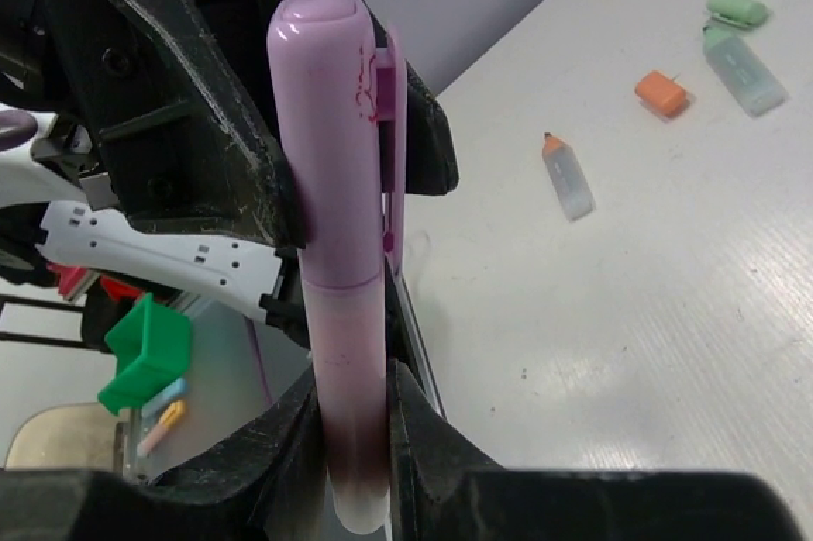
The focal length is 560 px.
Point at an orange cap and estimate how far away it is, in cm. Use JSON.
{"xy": [667, 96], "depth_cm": 44.9}
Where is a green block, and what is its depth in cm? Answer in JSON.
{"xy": [150, 341], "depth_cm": 81.4}
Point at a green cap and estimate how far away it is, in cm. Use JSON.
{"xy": [736, 10], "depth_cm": 43.3}
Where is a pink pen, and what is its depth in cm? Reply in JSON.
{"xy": [337, 85], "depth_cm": 7.4}
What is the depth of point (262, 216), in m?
0.084
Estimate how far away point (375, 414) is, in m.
0.103
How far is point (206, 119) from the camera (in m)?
0.093
